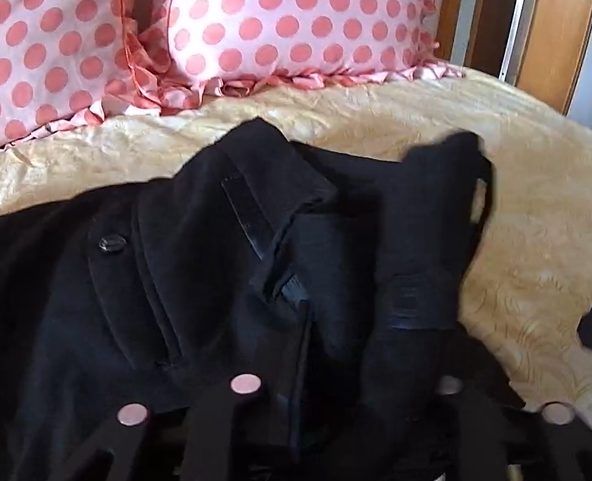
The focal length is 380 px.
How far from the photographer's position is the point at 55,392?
0.142 m

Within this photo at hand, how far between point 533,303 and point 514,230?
0.092 metres

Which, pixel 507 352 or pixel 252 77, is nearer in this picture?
pixel 507 352

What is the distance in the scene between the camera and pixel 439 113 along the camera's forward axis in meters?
0.508

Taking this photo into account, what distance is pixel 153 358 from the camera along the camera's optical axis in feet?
0.489

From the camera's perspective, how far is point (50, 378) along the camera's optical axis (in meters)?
0.146

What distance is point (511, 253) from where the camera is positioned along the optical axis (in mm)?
275

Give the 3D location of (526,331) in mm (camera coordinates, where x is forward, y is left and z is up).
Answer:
(211, -152, -64)

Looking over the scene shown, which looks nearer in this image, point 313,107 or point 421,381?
point 421,381

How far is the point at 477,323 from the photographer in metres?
0.217

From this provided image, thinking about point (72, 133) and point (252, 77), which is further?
point (252, 77)

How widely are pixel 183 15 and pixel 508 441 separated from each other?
21.59 inches

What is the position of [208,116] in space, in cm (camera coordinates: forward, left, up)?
(43.0, 11.0, 14.8)

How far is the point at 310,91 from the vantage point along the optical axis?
0.508 meters

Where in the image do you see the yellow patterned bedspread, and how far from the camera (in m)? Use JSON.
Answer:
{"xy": [561, 202], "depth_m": 0.344}

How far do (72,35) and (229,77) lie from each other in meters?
0.219

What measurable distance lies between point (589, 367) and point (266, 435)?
234mm

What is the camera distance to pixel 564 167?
411mm
